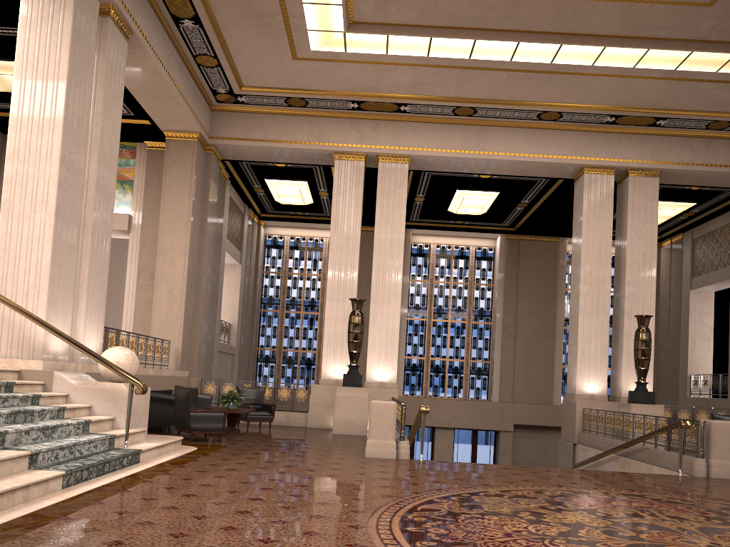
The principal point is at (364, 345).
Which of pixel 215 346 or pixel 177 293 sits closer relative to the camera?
pixel 177 293

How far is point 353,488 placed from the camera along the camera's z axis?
6207mm

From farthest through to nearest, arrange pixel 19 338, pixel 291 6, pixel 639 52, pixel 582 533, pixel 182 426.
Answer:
pixel 639 52 > pixel 291 6 > pixel 182 426 > pixel 19 338 > pixel 582 533

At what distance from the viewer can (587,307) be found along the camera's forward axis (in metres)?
14.3

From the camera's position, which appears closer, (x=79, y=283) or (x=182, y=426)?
(x=79, y=283)

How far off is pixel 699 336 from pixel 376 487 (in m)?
16.3

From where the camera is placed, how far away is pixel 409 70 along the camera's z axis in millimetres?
12519

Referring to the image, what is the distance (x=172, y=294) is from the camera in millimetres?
13679

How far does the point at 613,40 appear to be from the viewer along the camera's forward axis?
36.7ft

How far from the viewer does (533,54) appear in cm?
1164

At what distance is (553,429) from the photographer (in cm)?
2112

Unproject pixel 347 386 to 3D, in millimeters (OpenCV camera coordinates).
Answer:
(-355, 832, 12773)

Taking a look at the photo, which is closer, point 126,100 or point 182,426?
point 182,426

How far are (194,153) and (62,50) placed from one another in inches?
228

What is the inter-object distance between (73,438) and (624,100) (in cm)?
1246

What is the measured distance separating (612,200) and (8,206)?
1222 cm

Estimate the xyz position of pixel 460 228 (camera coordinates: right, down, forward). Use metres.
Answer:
(3.21, -3.93, 21.04)

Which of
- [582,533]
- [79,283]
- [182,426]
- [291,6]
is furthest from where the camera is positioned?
[291,6]

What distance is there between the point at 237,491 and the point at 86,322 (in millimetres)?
4681

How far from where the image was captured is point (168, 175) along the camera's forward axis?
1384 cm

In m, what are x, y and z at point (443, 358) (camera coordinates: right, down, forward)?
(2.71, 0.45, 21.62)

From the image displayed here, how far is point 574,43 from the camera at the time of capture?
1121cm

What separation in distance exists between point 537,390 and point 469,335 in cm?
291
